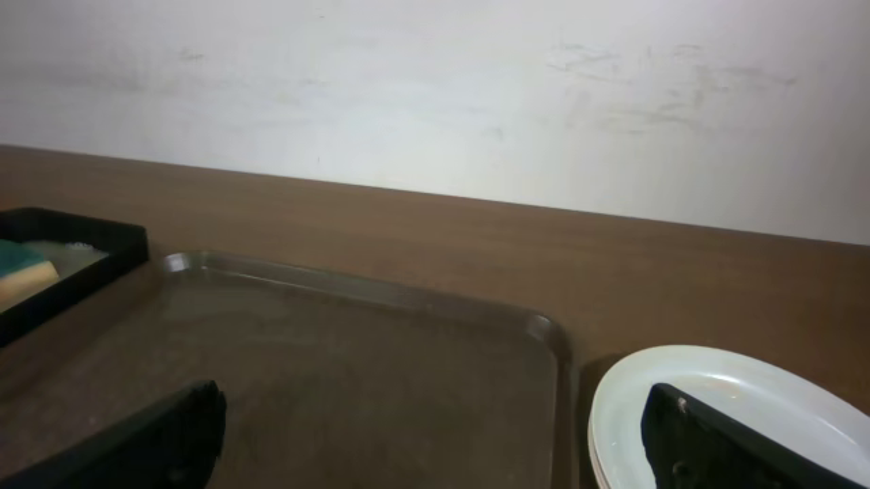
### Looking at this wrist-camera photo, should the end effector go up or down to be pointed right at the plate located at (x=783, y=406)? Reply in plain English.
Down, in its own frame.

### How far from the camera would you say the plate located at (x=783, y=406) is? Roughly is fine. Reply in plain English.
30 centimetres from the camera.

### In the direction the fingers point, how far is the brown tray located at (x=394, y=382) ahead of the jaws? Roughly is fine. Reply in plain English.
Roughly 18 centimetres ahead of the tips.

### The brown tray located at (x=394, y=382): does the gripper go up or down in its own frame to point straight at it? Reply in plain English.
You'd move down.

